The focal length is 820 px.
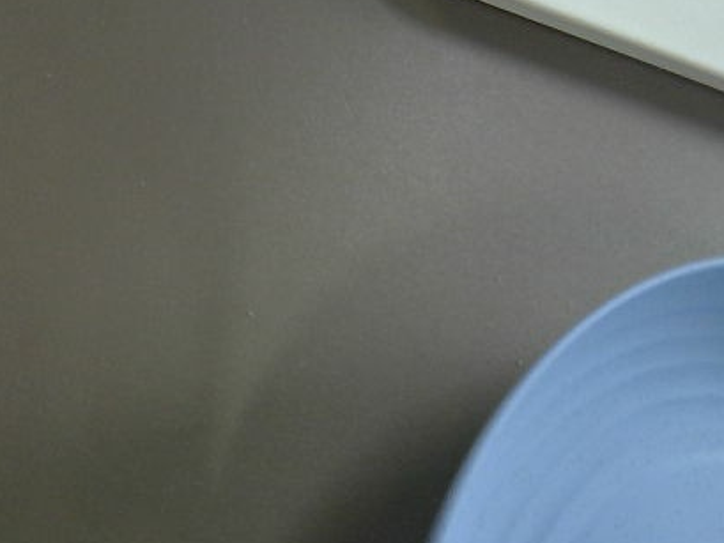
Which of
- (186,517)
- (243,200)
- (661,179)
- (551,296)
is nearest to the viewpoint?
(186,517)

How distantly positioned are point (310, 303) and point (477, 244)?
0.167 ft

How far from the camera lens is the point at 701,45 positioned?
27.3cm

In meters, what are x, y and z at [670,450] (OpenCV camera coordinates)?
(0.077, 0.045, 0.206)

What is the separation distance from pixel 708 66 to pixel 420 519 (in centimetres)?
16.6

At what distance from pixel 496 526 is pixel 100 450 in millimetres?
88

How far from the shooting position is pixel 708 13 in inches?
10.94

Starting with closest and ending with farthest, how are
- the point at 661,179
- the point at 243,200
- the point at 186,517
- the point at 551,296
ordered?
the point at 186,517 < the point at 243,200 < the point at 551,296 < the point at 661,179

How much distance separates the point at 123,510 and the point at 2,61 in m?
0.106

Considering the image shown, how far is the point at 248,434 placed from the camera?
188 millimetres

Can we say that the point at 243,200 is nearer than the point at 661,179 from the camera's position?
Yes

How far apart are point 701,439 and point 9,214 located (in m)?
0.176

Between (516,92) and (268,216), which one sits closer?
(268,216)

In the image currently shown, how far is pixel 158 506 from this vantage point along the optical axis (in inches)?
6.95

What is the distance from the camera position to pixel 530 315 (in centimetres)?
22.5

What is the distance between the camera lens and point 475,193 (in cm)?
22.8

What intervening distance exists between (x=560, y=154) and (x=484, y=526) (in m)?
0.116

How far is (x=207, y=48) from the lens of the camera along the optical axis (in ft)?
0.685

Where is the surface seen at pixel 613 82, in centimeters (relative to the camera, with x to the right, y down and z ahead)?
(7.6, -5.7, 25.6)

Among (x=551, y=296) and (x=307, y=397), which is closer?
(x=307, y=397)

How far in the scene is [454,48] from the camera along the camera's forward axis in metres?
0.237

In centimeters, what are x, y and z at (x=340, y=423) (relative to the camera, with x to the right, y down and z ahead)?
(-0.5, 3.7, 19.7)

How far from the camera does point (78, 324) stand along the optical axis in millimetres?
180
